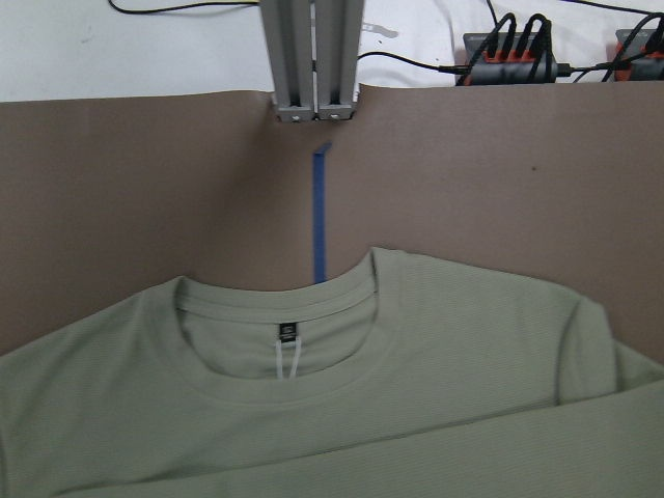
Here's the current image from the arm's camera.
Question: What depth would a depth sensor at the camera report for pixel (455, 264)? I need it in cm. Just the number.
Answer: 40

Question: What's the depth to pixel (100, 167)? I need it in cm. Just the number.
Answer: 41

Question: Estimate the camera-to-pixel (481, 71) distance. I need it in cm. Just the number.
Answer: 50

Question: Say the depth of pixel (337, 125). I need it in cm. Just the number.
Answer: 42

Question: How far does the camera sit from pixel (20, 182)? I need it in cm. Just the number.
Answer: 40

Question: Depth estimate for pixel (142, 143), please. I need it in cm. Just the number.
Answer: 41

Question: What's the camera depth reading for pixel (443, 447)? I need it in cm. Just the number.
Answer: 36

